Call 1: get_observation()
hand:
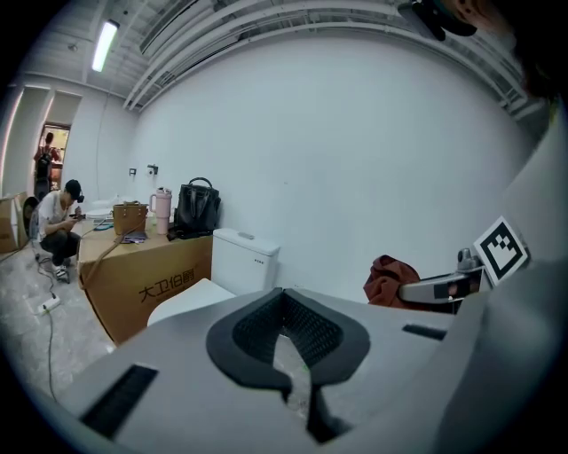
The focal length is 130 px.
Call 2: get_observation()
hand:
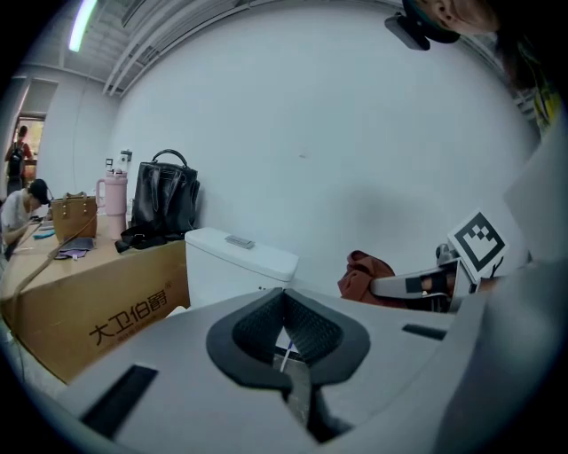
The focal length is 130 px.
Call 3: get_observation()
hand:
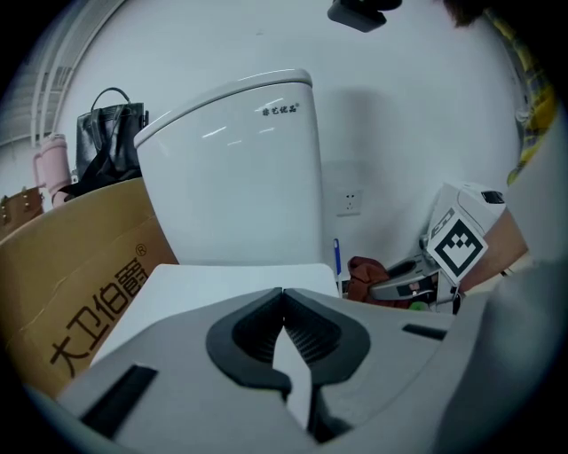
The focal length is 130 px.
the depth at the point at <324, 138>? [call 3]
The distance between the lens and the point at <324, 138> is 333 mm.

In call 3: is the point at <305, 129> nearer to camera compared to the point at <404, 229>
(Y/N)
Y

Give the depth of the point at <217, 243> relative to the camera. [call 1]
Along the camera's viewing axis, the point at <217, 243> is 665 mm out.

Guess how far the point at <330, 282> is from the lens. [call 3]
The camera sees the point at <330, 282> at a depth of 161 mm.

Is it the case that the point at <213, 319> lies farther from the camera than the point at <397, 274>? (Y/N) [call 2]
N

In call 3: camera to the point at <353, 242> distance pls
The depth of the point at <353, 242> is 463 mm.

